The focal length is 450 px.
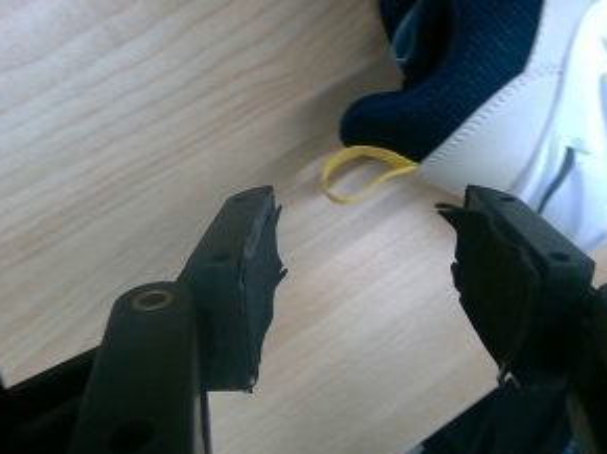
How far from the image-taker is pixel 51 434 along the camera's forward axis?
0.231 ft

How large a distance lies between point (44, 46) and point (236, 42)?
76 mm

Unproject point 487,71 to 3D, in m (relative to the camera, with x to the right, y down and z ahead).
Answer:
(0.061, -0.051, 0.145)

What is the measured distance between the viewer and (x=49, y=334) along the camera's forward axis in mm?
200

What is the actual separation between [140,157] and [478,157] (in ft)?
0.45

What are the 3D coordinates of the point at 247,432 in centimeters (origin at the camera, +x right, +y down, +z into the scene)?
(-2.6, 9.7, 21.4)

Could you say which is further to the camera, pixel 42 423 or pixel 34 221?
pixel 34 221

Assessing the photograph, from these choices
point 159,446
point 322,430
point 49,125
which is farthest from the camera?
point 322,430

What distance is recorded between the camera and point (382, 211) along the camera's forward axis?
214 millimetres

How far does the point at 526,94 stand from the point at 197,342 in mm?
132

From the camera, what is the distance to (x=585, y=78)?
144 millimetres

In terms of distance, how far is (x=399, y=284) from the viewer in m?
0.22

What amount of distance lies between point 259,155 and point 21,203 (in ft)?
0.33

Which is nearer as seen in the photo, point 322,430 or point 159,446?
point 159,446

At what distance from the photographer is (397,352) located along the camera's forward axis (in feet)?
0.72

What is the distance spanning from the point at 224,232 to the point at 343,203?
0.12 meters

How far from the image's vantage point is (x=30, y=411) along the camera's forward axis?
0.237ft

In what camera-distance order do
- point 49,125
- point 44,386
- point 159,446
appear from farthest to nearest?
point 49,125, point 44,386, point 159,446

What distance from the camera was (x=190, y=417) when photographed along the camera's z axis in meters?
0.06

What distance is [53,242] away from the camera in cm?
19.7

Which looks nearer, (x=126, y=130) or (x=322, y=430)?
(x=126, y=130)

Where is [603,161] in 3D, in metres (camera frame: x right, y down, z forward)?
(0.104, -0.023, 0.149)

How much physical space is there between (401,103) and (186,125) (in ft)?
0.31
